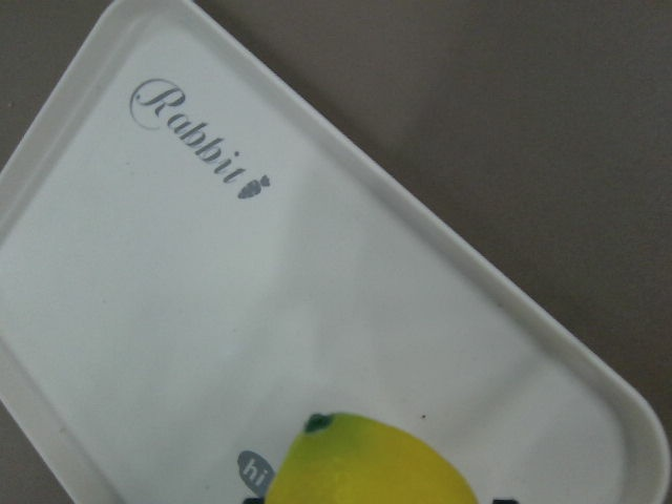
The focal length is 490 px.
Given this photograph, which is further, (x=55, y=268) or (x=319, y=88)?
(x=55, y=268)

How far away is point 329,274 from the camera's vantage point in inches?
8.31

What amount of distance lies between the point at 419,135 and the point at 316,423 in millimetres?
130

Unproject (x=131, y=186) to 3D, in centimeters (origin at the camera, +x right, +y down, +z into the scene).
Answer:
(-10.3, -3.2, 24.3)

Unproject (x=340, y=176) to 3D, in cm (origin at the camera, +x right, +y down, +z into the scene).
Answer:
(0.1, -3.2, 20.9)

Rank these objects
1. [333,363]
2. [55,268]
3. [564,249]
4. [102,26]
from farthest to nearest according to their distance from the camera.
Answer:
1. [55,268]
2. [102,26]
3. [333,363]
4. [564,249]

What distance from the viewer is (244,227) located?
22.4 centimetres

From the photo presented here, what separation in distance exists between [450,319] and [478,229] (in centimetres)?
3.8

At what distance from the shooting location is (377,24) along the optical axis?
205 mm

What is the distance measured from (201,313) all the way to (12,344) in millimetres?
122

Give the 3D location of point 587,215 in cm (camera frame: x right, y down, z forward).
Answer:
(9.3, -1.3, 18.1)

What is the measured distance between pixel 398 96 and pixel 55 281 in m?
0.20

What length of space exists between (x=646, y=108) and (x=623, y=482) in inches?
5.35

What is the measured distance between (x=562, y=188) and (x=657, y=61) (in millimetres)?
55

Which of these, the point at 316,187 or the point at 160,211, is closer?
the point at 316,187

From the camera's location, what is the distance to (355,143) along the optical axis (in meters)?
0.21

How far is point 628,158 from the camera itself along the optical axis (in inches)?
6.96

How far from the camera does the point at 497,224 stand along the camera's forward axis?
191mm

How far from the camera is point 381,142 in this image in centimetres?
20.5

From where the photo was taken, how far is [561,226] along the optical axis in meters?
0.18

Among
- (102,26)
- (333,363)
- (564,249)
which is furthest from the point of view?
(102,26)

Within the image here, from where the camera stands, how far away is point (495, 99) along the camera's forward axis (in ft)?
0.62
